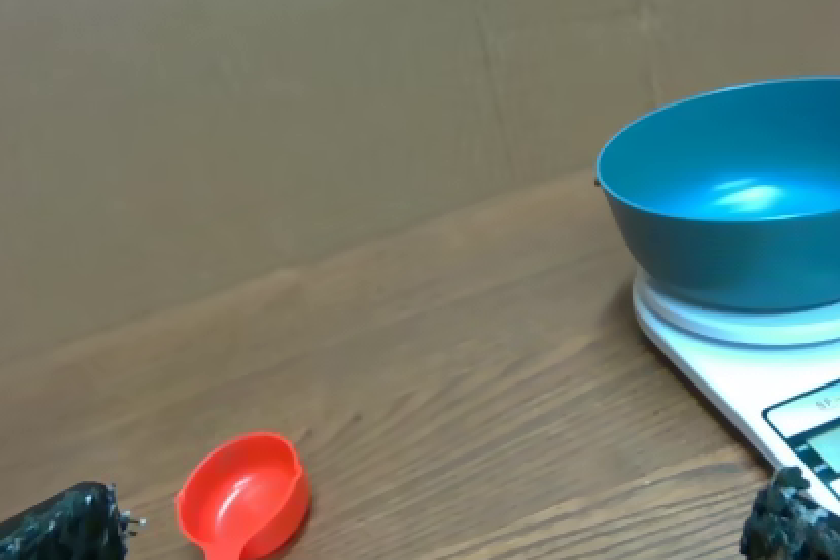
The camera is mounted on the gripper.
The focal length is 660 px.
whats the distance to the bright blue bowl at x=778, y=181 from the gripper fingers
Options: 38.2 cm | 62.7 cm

38.2 cm

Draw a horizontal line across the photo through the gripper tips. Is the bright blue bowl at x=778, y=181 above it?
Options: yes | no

yes

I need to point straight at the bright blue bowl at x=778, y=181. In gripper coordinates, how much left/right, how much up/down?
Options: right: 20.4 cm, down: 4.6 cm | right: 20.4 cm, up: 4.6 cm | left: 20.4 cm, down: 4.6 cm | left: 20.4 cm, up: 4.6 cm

right: 20.4 cm, down: 4.6 cm

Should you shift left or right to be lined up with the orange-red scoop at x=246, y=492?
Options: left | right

left

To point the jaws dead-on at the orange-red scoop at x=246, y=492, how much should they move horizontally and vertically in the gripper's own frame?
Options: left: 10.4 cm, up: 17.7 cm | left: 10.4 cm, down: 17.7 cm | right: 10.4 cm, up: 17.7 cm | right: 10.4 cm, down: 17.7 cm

left: 10.4 cm, down: 17.7 cm

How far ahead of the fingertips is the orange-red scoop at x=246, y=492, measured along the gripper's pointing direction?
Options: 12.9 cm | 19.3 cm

19.3 cm

